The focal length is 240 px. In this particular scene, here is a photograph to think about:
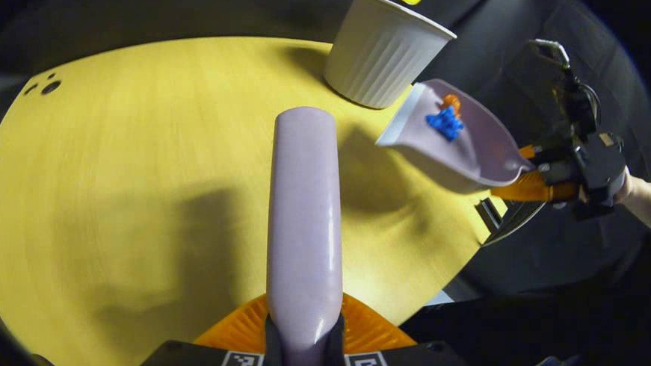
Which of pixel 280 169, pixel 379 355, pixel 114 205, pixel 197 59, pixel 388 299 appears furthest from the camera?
pixel 197 59

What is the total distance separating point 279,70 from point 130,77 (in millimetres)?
285

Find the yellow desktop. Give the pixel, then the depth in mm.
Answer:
(122, 174), 196 mm

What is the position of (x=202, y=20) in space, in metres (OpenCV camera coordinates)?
(-0.226, -0.362, 0.312)

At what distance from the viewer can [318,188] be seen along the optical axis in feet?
0.387

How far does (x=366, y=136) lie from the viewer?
15.39 inches

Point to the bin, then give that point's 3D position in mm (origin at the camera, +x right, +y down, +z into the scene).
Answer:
[380,54], at (94, -232, 325)

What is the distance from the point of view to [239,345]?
0.240 ft

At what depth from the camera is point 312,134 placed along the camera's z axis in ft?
0.429

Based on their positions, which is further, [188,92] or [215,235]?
[188,92]

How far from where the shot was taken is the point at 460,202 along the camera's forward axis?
39.4cm

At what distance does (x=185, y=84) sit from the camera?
30.5 cm

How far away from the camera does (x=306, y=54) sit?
0.491 m

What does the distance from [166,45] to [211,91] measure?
0.225 m

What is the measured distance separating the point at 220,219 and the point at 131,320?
155 mm

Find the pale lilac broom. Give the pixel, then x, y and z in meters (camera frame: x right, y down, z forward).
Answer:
[303, 211], at (-0.010, 0.016, 0.112)

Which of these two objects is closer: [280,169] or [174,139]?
[280,169]

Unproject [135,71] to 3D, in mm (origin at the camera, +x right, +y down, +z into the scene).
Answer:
(-328, -230, 277)

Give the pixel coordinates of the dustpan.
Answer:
(481, 148)

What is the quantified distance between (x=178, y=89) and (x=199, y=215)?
240 millimetres

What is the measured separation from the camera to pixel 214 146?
0.269 meters
